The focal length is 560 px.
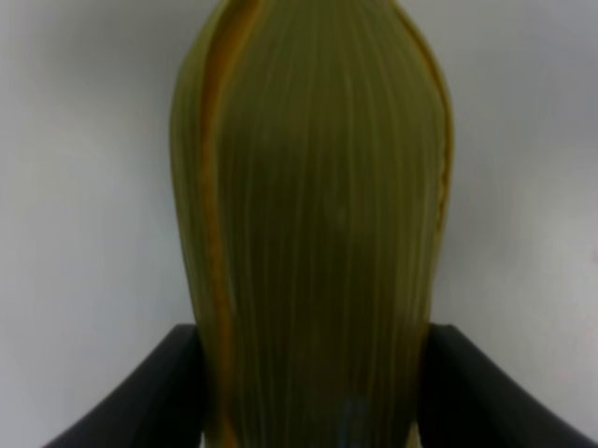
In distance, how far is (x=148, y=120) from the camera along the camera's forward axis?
14.7 cm

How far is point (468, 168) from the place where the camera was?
0.143 meters

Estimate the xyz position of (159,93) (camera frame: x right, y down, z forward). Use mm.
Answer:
(-35, -34, 145)

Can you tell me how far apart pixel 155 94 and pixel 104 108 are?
14 millimetres

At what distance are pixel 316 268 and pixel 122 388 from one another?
1.43 inches

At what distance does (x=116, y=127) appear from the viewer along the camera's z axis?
148 mm

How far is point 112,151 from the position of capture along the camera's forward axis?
150mm

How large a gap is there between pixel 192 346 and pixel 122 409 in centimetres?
2.2

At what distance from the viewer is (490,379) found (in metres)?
0.094

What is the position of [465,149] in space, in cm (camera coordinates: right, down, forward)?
(4.2, -2.0, 14.2)

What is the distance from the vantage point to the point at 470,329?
151mm

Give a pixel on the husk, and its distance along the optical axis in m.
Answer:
(313, 234), 0.090 m

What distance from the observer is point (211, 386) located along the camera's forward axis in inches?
4.08

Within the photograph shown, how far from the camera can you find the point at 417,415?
0.386 feet
